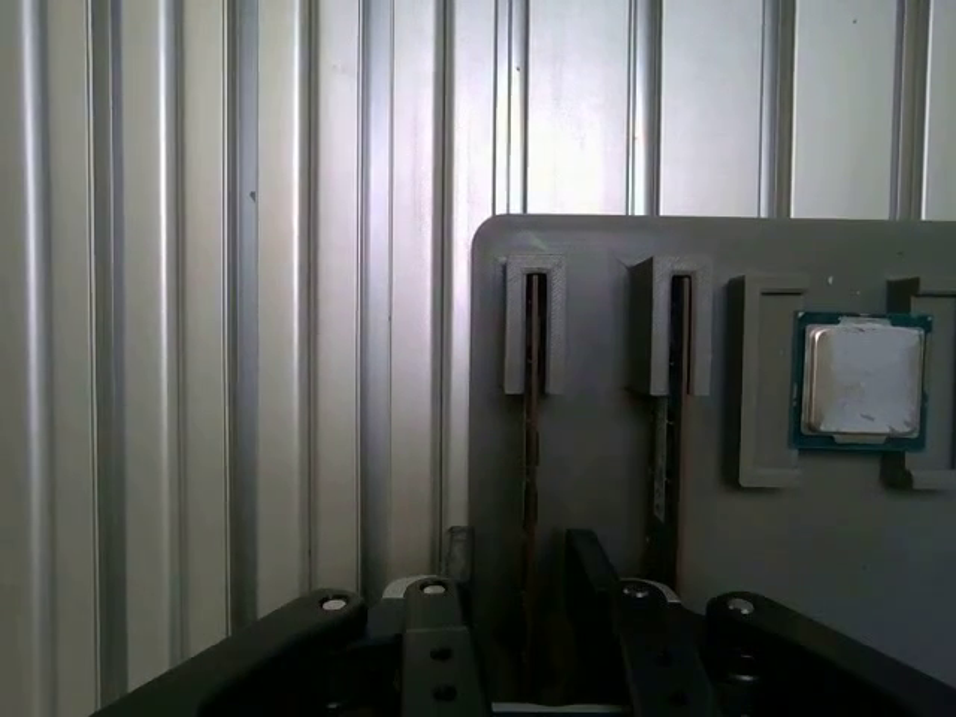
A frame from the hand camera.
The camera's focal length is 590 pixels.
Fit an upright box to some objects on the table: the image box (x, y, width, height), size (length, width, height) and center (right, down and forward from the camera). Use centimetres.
1. gray plastic holder: [630, 255, 84, 141], [3.5, 1.9, 2.5], [5.0, -0.8, 15.9] cm

